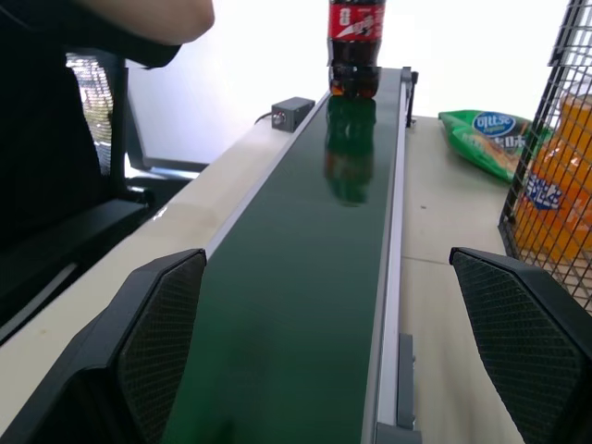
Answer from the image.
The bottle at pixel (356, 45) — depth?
36.6cm.

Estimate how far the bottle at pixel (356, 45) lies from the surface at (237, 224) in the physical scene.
Somewhere around 26.3cm.

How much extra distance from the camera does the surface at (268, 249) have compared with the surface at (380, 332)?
It's 4.3cm farther away.

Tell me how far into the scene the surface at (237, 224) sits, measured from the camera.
About 20.0cm from the camera.

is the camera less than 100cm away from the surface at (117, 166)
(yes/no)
yes

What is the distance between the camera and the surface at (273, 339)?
The surface at (273, 339) sits about 13.4cm away.

